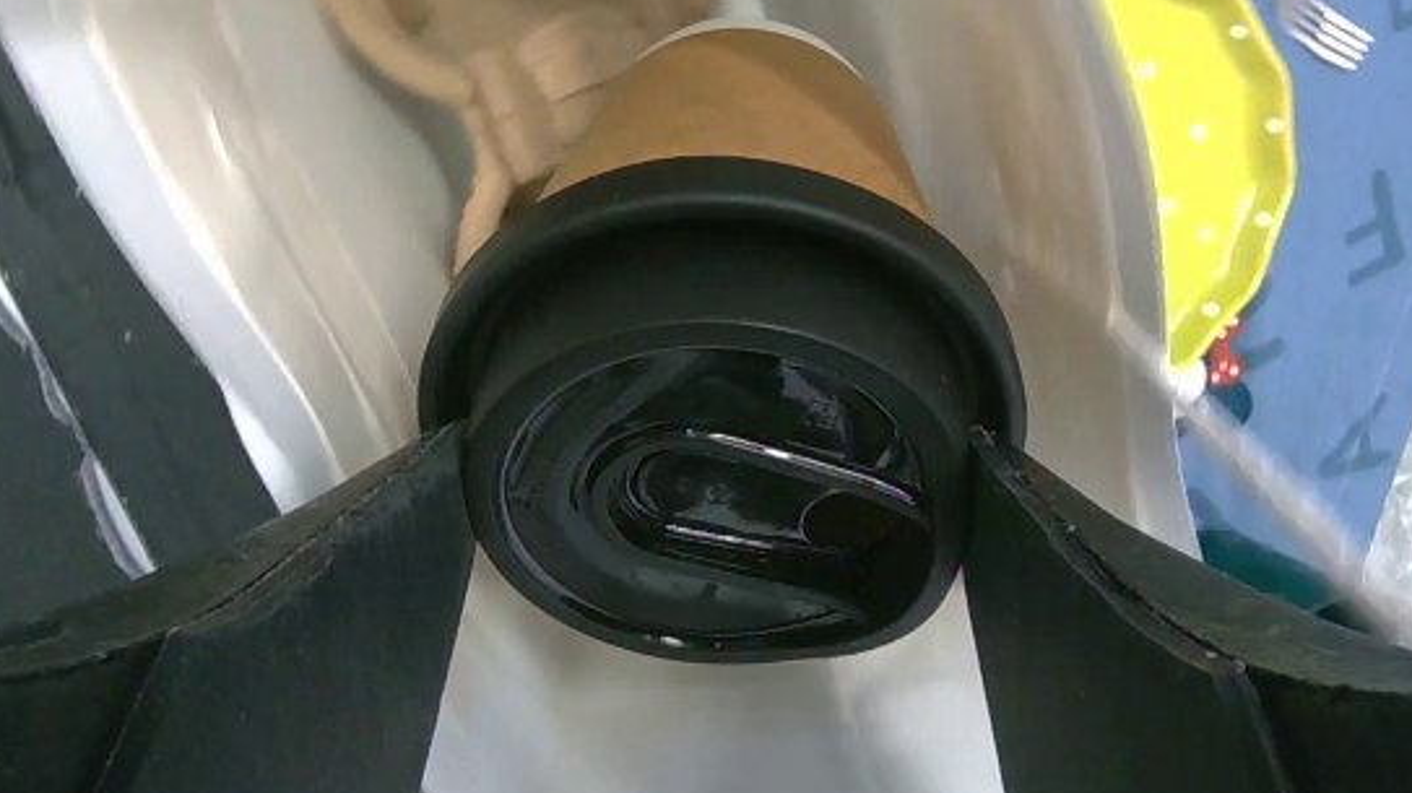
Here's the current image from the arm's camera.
Question: Depth to the black lid at (721,370), please.
1. 127 millimetres
2. 258 millimetres
Answer: 1

Question: Judging by the image, how wide do you think the black lid at (721,370) is?
1. 20 millimetres
2. 74 millimetres
3. 39 millimetres
Answer: 2

